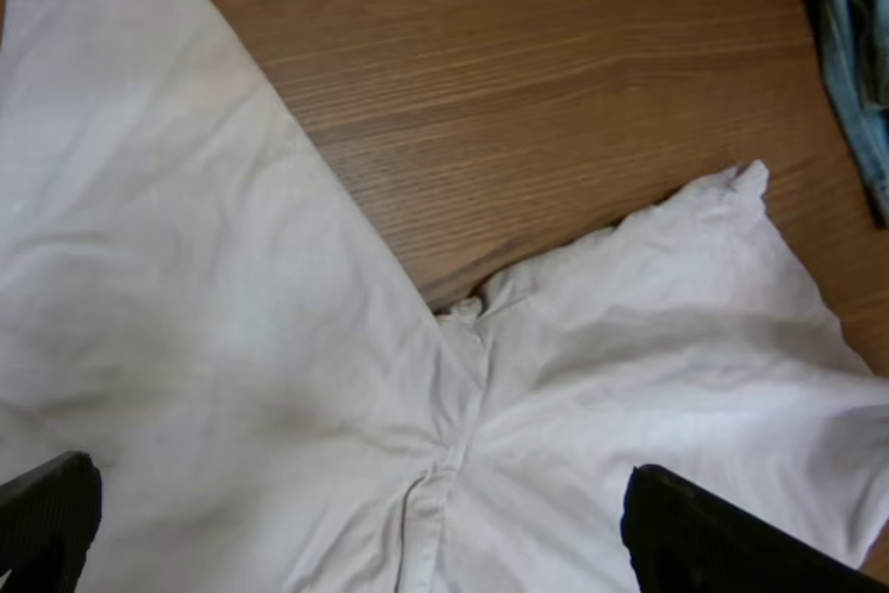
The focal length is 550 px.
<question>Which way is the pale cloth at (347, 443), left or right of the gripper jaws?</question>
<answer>Left, I think.</answer>
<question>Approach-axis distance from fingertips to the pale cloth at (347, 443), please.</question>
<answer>Close to 17.9 cm.</answer>
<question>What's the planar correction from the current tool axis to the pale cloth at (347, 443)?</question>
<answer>It's 1.0 cm to the left and 15.0 cm down in the gripper's frame.</answer>
